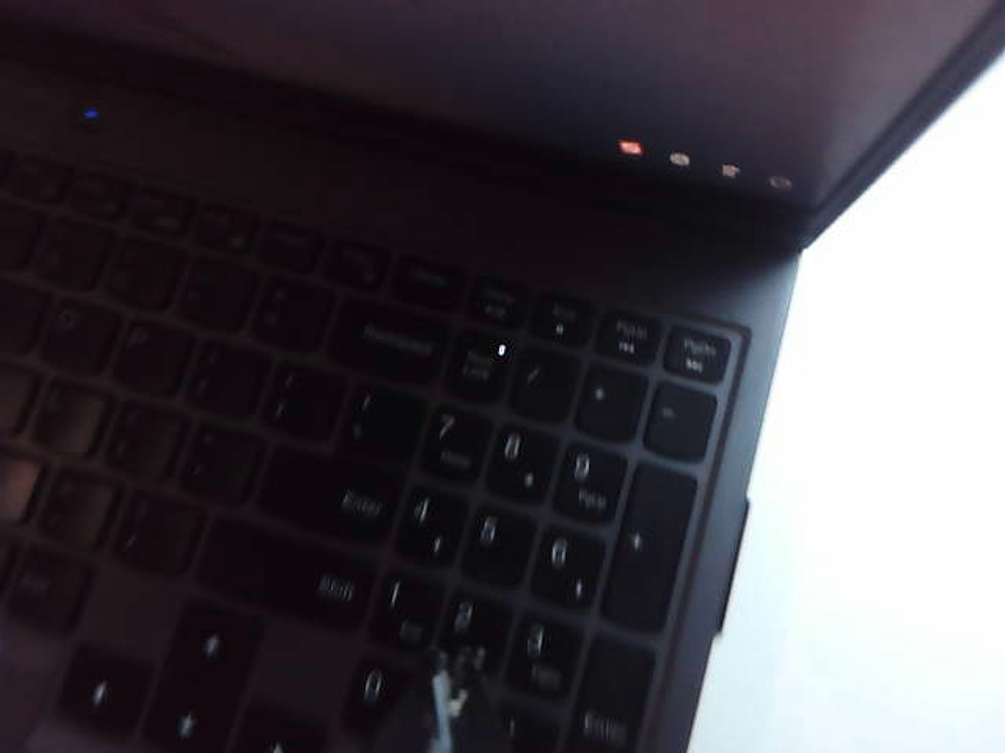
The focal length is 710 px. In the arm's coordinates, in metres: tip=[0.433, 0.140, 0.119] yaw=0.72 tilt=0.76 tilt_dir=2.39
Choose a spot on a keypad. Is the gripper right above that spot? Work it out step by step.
Keypad: at (518, 535)
Where the gripper would land: (496, 602)
Offset right in the picture ≈ 0.004 m
Offset up in the picture ≈ 0.014 m
Picture right, in the arm's axes = (cos(yaw), sin(yaw)) = (cos(0.72), sin(0.72)) = (0.752, 0.659)
Picture up, in the arm's axes = (-sin(yaw), cos(yaw)) = (-0.659, 0.752)
Move = offset right × picture right + offset up × picture up = 0.004 × (0.752, 0.659) + 0.014 × (-0.659, 0.752) = (-0.006, 0.013) m
Goal = tip + move = (0.433, 0.140) + (-0.006, 0.013) = (0.427, 0.153) m
Distance to move = √((-0.006)² + 0.013²) = 0.014 m
Lined up (within 0.02 m)? 0.014 < 0.02, so yes
